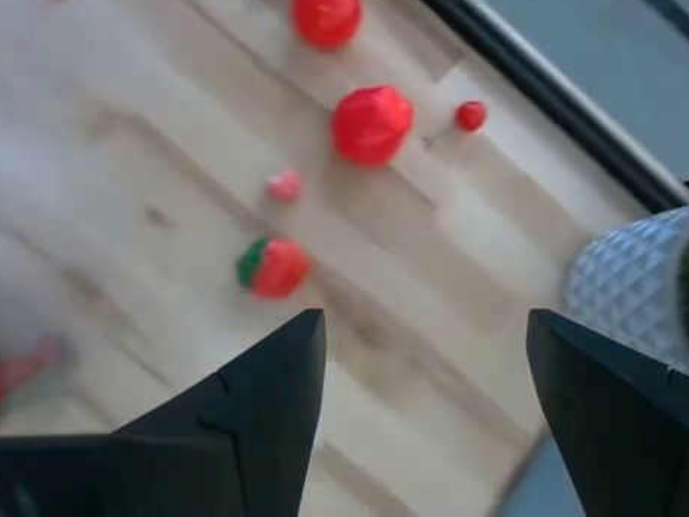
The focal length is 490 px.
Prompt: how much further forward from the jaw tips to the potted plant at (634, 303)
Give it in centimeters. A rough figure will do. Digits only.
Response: 18

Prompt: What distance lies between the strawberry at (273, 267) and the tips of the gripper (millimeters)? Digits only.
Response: 231

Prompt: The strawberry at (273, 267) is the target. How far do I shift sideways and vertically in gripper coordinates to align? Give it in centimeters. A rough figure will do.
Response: left 9; down 7

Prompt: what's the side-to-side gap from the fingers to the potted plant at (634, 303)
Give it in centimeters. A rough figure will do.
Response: right 14

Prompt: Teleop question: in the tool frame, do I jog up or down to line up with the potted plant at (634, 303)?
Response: down

